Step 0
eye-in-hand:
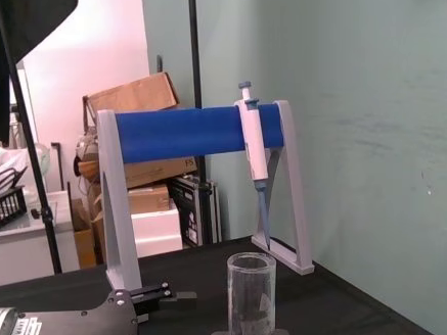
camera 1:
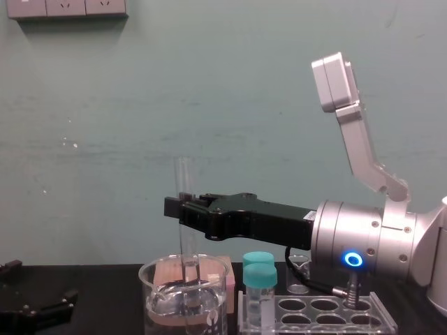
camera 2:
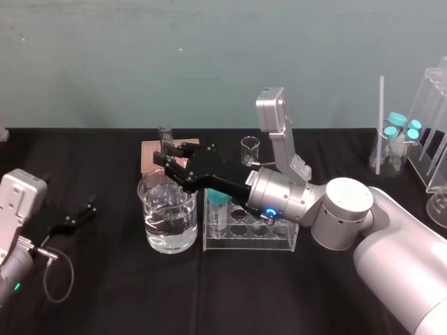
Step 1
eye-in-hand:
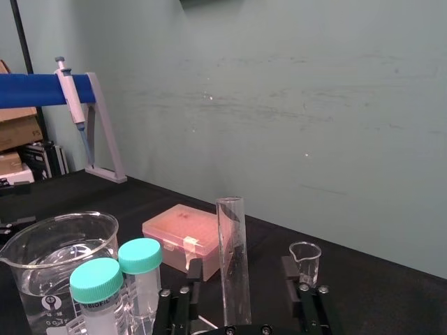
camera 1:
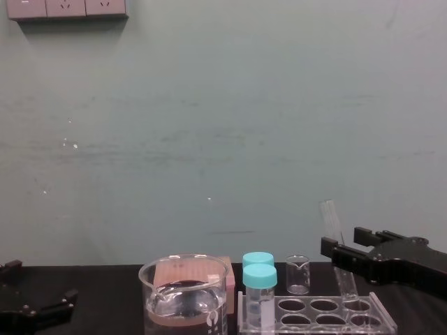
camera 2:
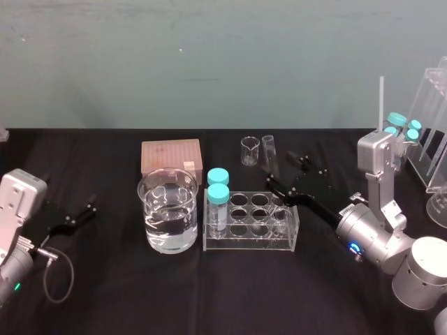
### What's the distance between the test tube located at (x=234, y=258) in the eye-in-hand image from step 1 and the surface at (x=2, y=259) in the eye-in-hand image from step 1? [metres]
0.196

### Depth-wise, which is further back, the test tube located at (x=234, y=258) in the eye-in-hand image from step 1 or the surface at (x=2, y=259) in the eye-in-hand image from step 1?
surface at (x=2, y=259) in the eye-in-hand image from step 1

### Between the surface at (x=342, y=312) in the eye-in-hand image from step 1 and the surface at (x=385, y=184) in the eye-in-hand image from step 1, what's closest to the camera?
surface at (x=342, y=312) in the eye-in-hand image from step 1

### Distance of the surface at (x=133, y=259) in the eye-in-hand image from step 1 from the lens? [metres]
0.214

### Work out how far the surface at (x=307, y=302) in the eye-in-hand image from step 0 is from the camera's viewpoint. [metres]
0.558

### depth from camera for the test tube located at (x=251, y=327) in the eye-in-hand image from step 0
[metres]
0.147

